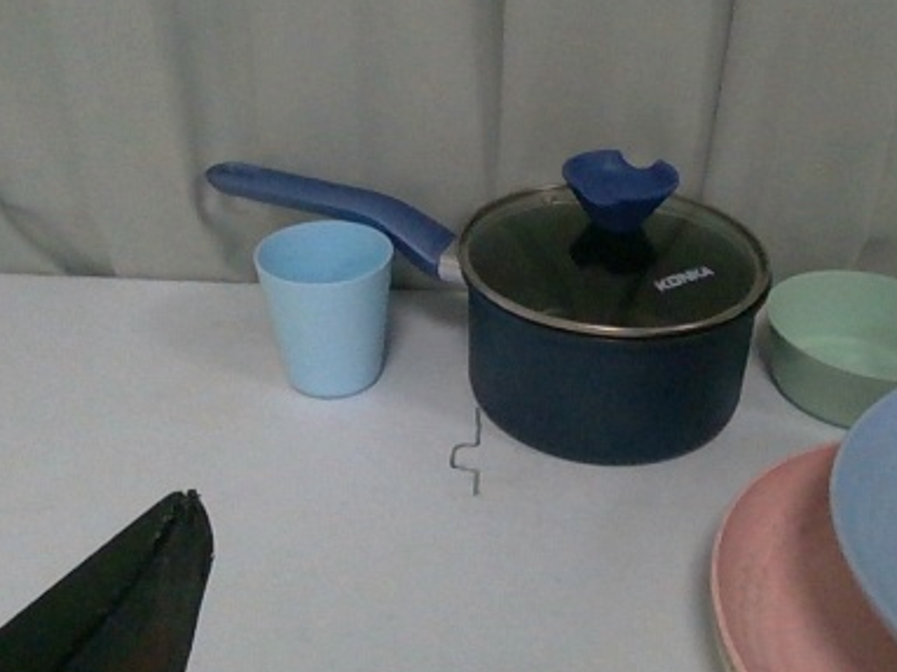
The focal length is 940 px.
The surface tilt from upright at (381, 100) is 5°.
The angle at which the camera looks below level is 33°.
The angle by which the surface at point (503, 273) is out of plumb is 87°.
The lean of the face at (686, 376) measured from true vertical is 5°.
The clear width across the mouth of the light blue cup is 6.9 centimetres.
